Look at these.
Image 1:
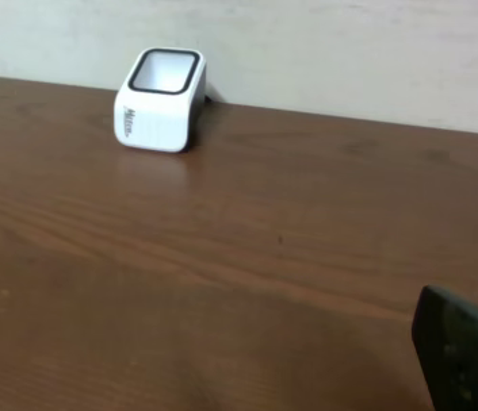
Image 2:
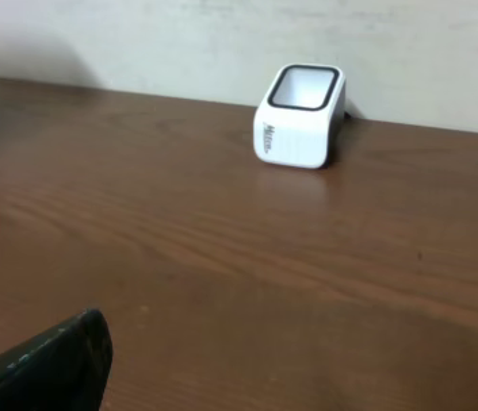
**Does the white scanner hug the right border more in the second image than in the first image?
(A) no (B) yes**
B

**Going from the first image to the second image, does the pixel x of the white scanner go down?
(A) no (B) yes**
A

